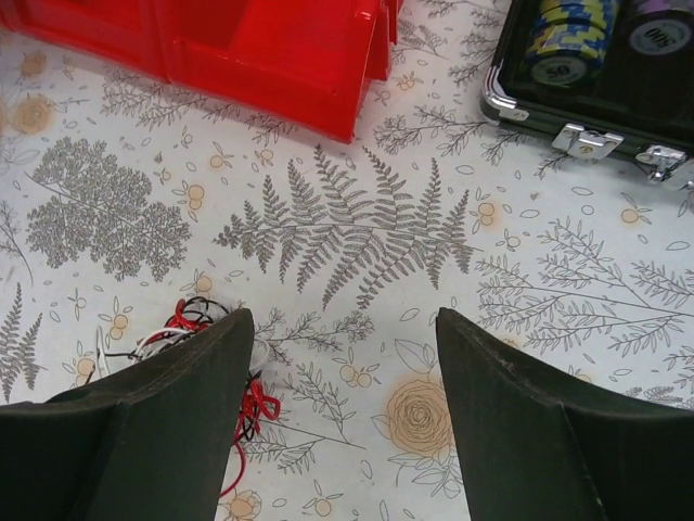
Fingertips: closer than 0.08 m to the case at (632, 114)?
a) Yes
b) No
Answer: b
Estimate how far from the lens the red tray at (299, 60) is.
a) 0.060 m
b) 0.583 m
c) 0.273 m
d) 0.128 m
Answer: c
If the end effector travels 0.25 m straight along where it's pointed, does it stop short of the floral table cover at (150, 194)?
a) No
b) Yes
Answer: a
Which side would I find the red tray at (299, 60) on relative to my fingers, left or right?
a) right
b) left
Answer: b
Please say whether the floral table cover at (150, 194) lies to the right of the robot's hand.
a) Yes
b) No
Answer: b
